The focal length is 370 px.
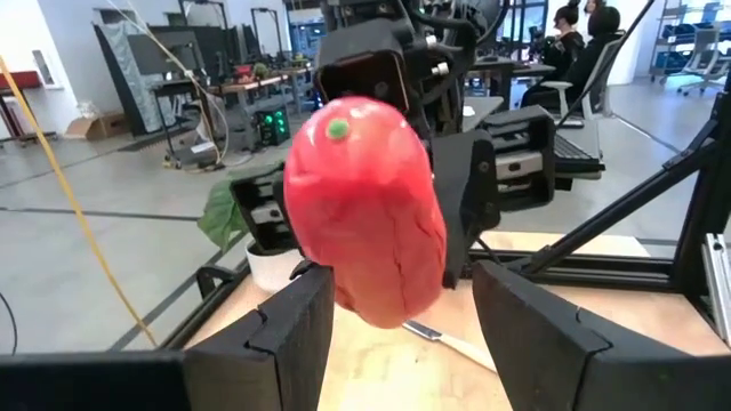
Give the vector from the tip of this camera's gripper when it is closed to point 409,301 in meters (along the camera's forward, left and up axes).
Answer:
(0.034, -0.006, -0.017)

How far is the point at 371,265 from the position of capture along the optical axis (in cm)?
12.4

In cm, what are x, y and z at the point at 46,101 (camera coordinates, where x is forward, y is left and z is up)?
(530.1, 466.8, 156.8)

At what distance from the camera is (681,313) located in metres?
0.521

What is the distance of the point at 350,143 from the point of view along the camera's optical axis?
4.03 inches

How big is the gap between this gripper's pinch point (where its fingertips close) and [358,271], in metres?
0.021

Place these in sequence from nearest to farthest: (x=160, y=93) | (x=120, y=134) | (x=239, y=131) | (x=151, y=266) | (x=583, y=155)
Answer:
(x=583, y=155), (x=151, y=266), (x=160, y=93), (x=239, y=131), (x=120, y=134)

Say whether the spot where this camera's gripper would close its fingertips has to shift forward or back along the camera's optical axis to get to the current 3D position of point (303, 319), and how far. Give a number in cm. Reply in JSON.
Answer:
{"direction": "back", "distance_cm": 3.7}

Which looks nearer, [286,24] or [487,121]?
[487,121]

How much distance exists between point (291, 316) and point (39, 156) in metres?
6.690

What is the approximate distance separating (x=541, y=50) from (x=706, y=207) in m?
3.392

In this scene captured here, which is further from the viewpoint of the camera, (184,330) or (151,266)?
(151,266)

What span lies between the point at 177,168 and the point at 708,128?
4764mm

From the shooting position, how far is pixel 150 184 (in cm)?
392.6

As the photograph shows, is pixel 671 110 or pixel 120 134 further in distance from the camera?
pixel 120 134

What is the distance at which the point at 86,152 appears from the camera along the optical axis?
5.207 meters

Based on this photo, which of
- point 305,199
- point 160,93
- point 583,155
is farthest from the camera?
point 160,93

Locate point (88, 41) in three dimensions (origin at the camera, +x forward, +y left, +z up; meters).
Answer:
(5.055, 3.868, 2.316)

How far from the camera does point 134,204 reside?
11.298 feet

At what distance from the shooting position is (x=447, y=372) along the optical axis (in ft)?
1.511

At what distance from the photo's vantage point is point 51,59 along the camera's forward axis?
5.051m

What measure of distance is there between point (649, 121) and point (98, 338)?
514.4cm

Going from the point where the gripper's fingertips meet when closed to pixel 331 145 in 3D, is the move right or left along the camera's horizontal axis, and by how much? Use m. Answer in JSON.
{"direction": "left", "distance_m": 0.020}

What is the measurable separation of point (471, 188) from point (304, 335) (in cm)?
13.3

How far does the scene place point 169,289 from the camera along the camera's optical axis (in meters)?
2.169

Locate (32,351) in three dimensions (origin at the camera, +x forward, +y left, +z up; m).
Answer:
(1.776, 1.628, -0.688)

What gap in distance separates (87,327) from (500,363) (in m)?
2.427
